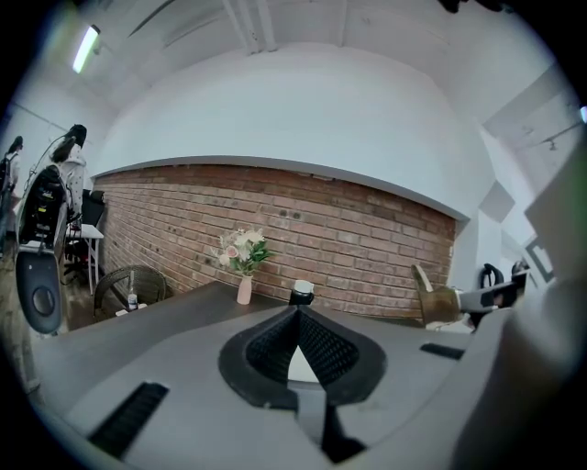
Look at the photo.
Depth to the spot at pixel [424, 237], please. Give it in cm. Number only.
64.0
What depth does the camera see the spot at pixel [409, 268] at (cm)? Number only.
63.9
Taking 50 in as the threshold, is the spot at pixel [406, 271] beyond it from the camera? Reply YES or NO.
NO
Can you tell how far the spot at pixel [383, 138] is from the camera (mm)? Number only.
549
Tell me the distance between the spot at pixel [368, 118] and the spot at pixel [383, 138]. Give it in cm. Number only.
14.3
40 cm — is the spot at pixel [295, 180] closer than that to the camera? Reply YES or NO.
NO
